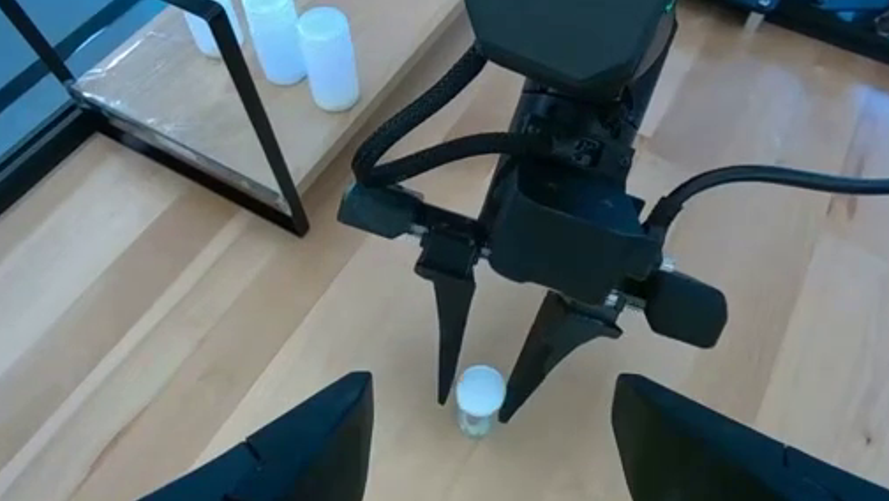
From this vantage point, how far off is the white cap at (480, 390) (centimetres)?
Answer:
Roughly 29.7 centimetres.
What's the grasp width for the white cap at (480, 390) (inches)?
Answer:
Roughly 0.9 inches.
